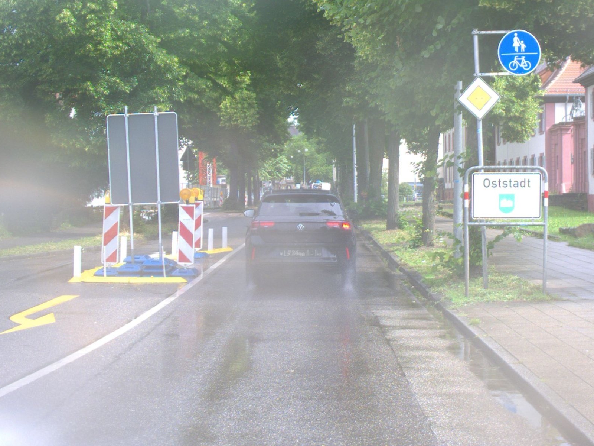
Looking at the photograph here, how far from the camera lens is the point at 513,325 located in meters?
13.7

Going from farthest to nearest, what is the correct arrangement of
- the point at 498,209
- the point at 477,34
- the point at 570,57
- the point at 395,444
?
the point at 570,57
the point at 477,34
the point at 498,209
the point at 395,444

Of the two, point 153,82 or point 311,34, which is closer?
point 153,82

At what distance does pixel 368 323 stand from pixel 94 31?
73.2 ft

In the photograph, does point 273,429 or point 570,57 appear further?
point 570,57

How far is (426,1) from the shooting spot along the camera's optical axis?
17.8 m

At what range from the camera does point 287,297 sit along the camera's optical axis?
1921 cm

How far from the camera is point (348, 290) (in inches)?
760

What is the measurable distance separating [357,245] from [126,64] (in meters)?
21.8

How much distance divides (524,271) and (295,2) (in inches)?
1205

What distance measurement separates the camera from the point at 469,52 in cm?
1770

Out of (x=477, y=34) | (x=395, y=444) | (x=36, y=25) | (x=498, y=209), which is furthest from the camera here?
(x=36, y=25)

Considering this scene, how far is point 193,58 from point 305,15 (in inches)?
417

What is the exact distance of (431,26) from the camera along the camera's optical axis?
1823 centimetres

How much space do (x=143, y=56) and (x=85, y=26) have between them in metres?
3.48

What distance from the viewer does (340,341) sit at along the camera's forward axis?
755 inches

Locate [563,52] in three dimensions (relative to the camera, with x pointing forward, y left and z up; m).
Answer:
(19.26, -4.05, 2.57)

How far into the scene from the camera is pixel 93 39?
3924 centimetres

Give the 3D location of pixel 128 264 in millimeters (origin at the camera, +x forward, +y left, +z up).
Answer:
(24751, 3275, -789)

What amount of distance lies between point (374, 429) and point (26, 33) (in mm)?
31908

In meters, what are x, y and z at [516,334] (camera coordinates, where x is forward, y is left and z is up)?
(12.95, -2.24, -1.13)

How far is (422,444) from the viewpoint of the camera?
796 centimetres

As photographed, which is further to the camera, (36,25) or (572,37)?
(36,25)
